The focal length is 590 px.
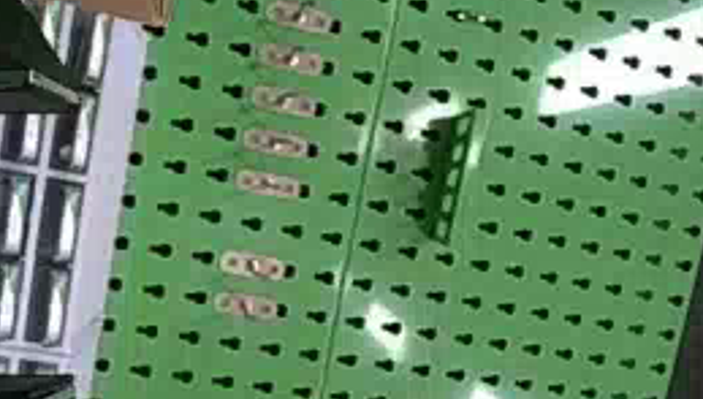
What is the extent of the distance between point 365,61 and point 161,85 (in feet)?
0.83

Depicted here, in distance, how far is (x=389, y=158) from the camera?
0.77 m

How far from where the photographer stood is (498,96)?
79.4 cm

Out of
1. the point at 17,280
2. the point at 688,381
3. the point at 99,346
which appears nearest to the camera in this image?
the point at 17,280

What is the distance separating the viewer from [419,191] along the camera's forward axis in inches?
30.56

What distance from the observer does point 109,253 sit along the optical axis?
686 millimetres

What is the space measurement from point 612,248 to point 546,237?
0.10 metres

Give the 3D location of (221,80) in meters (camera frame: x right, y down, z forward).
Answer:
(-0.160, -0.145, 0.724)

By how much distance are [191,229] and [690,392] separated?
0.87 m

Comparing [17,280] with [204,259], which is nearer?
[17,280]

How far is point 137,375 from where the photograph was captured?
0.71 meters

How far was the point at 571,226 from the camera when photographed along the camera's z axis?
818 millimetres

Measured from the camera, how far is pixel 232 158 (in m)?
0.73

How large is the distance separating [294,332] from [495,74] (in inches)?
16.89

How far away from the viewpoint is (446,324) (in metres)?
0.79

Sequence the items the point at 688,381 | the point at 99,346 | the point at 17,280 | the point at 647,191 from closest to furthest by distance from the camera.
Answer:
the point at 17,280, the point at 99,346, the point at 647,191, the point at 688,381

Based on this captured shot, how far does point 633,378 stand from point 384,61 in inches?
22.88

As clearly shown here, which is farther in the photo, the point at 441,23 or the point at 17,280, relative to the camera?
the point at 441,23

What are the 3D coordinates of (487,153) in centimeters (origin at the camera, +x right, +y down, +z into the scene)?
(17.9, -6.0, 79.2)

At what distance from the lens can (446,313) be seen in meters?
0.79

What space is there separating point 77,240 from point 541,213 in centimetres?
58.2

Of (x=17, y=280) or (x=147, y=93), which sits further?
(x=147, y=93)

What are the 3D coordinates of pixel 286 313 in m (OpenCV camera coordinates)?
(-0.085, 0.148, 0.750)
